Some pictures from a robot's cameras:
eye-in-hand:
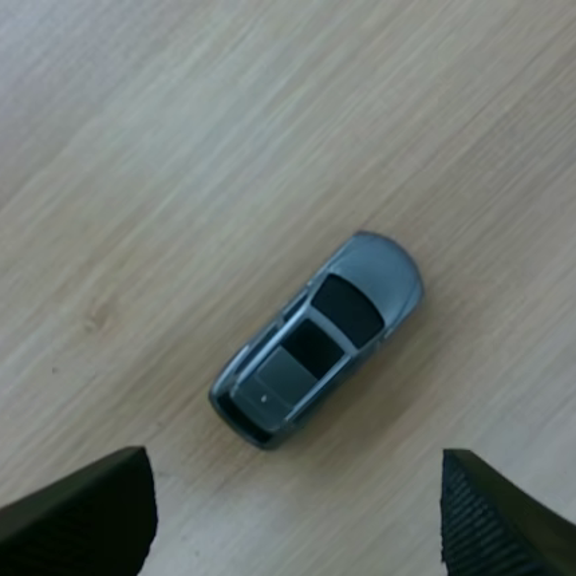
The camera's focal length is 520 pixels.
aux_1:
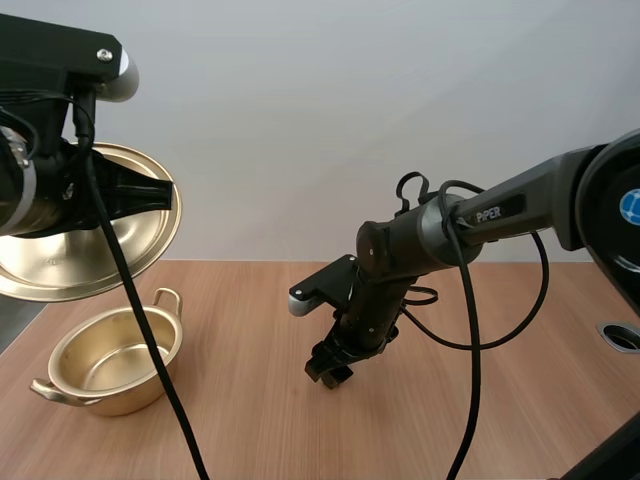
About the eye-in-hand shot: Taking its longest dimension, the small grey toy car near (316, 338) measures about 6 centimetres.
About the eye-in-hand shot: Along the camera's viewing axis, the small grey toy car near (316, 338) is 13 centimetres out.
